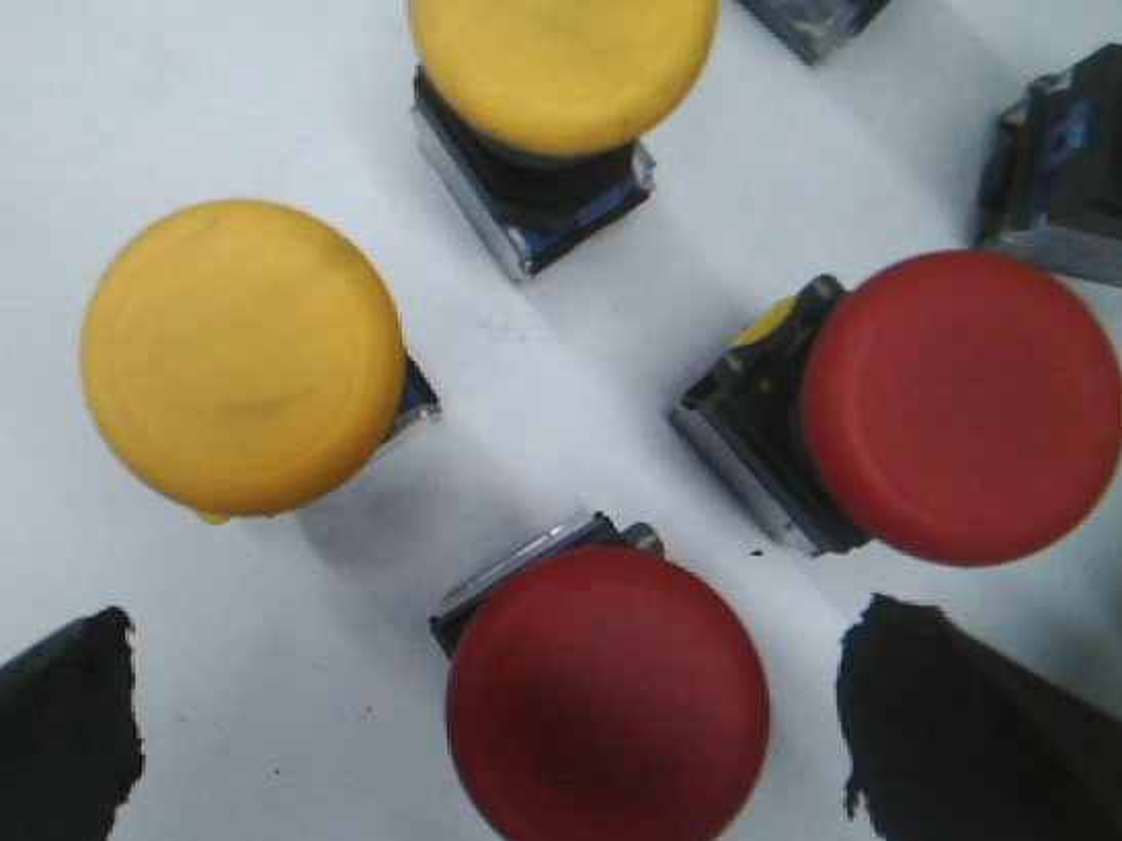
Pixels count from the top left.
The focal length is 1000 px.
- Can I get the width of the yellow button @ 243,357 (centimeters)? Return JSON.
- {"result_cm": 3.7}
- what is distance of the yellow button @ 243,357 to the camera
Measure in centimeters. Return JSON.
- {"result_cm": 11.7}
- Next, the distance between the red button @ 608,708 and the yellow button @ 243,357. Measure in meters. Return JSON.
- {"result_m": 0.059}
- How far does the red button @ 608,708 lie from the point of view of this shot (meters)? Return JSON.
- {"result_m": 0.117}
